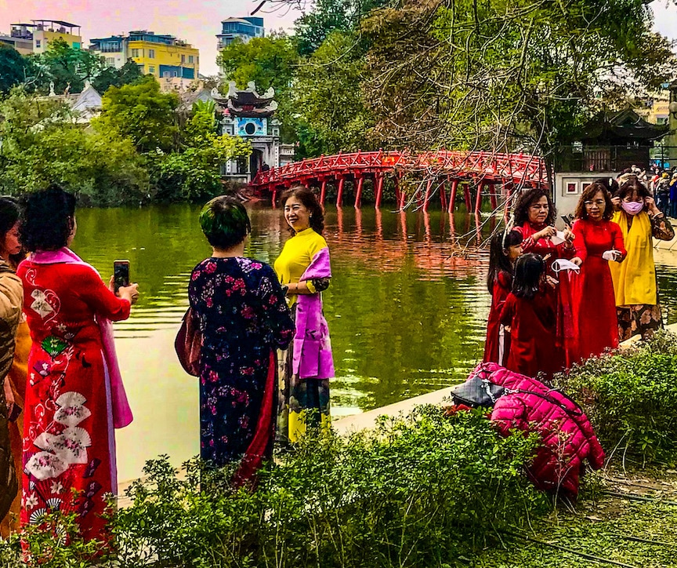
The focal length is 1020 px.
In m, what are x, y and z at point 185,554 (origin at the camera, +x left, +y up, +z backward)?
(0.44, -0.78, -2.95)

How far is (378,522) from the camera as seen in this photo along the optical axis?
3.39 meters

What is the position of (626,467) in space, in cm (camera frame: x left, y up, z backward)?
(-130, -83, -461)

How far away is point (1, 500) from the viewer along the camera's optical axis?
3.29 m

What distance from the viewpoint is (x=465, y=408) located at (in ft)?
14.2

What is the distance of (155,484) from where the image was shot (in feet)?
10.4

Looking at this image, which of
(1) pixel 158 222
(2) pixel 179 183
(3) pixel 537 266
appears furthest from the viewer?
(2) pixel 179 183

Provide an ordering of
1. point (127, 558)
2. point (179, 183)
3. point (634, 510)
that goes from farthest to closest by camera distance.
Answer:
point (179, 183) > point (634, 510) > point (127, 558)

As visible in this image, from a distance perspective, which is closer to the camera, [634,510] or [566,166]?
[634,510]

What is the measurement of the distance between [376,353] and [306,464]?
19.8 ft

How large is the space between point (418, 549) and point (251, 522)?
71cm

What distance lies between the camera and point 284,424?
533 cm

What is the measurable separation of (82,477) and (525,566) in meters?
1.58

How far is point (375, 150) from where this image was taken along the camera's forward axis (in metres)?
37.4

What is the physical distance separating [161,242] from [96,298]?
61.6ft

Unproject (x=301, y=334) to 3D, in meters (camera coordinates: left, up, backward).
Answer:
(0.19, -0.26, -5.23)

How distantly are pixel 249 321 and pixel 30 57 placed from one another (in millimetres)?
57912

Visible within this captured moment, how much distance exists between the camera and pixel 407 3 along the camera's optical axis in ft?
34.5

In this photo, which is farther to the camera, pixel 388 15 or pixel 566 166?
pixel 566 166

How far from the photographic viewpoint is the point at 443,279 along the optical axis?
15.2 meters

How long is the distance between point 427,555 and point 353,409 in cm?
368

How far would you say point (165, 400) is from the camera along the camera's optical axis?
25.0 ft

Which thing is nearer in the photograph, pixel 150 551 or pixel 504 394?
pixel 150 551
